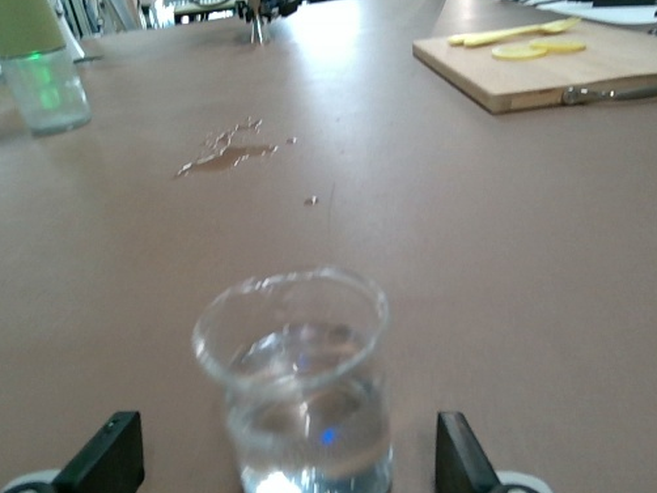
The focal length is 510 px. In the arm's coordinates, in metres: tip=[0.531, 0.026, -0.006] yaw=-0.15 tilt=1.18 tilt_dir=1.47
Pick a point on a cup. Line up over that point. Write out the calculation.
Cup: at (288, 343)
Going straight down, the gripper lands at: (296, 433)
Error right in the image ≈ -0.006 m
Error up in the image ≈ 0.046 m
Image right, in the arm's axes = (cos(yaw), sin(yaw)) = (cos(-0.15), sin(-0.15)) = (0.989, -0.149)
Image up, in the arm's axes = (-sin(yaw), cos(yaw)) = (0.149, 0.989)
Move = error right · image right + error up · image up = -0.006 · (0.989, -0.149) + 0.046 · (0.149, 0.989) = (0.001, 0.046) m
Goal = tip + move = (0.531, 0.026) + (0.001, 0.046) = (0.532, 0.072) m
Length of the move = √(0.001² + 0.046²) = 0.046 m
Lined up already (within 0.02 m)? 0.046 ≥ 0.02, so no
